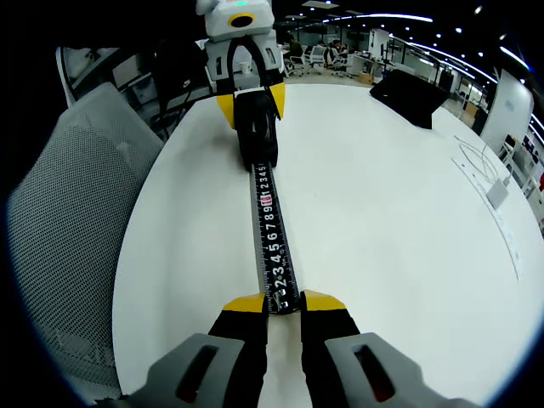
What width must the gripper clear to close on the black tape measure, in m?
0.025 m

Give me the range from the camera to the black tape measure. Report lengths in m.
0.134 m

